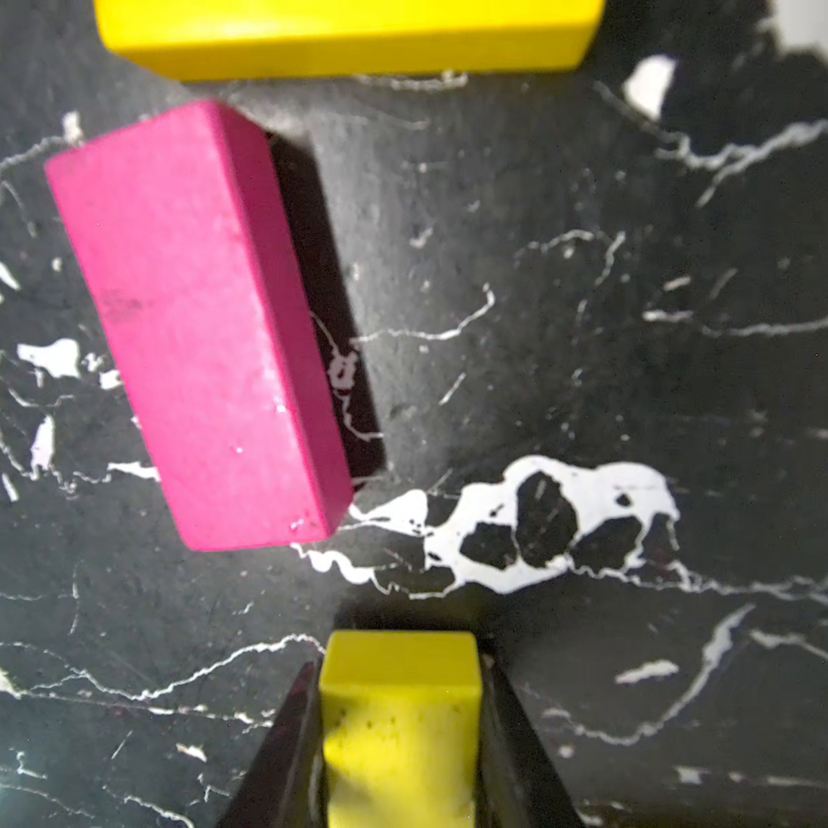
**Question:** Lateral offset, tool tip to the magenta block @ (166, 194)?
**Answer:** 3.3 cm to the left

**Question:** What planar nudge makes the fingers point straight at the yellow block @ (189, 38)?
**Answer:** 2.8 cm to the left, 10.1 cm up

**Question:** tcp to the yellow block @ (189, 38) along the approach axis, how far
**Answer:** 0.8 cm

